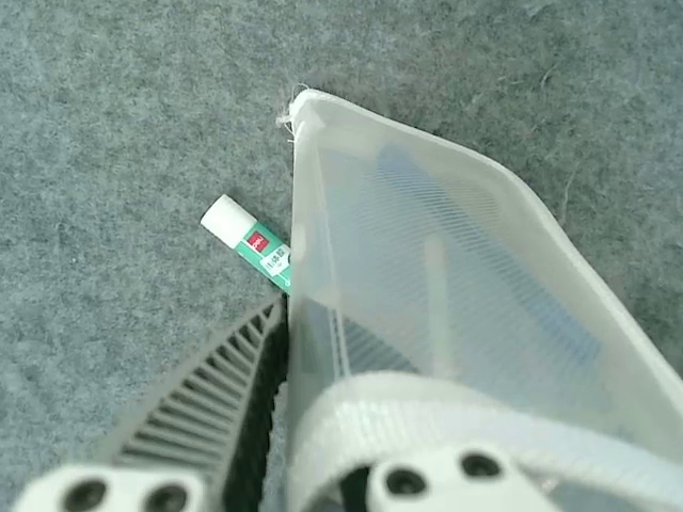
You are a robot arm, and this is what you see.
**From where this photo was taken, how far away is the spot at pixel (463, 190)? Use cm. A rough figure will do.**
25 cm

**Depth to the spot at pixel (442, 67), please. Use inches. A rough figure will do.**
10 in

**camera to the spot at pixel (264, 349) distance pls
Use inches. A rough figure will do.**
4 in

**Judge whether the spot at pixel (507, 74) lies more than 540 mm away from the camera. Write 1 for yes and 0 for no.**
0

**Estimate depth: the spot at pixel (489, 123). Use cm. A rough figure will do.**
26 cm

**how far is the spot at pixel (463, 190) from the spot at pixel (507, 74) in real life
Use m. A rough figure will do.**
0.07 m

